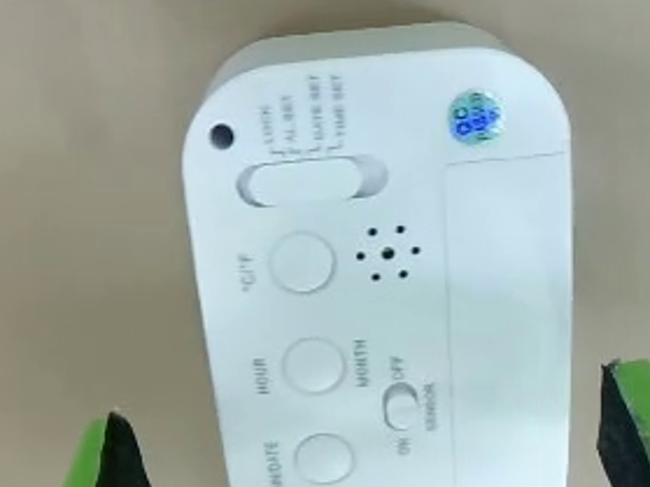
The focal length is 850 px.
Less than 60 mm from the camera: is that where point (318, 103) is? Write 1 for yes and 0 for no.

0

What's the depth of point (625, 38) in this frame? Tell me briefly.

The distance between the lens and point (625, 38) is 184 mm.

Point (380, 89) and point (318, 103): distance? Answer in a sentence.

The direct distance between point (380, 89) and point (318, 103) works out to 11 mm.

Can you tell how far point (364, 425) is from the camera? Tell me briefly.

Point (364, 425) is at a depth of 163 mm.

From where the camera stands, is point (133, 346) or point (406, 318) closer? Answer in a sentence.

From the camera's viewpoint, the closer of point (133, 346) and point (406, 318) is point (406, 318).

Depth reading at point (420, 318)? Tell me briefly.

The distance between the lens and point (420, 318) is 156 mm.

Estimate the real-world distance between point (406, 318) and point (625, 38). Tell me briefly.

Straight-line distance, point (406, 318) to point (625, 38): 87 mm.

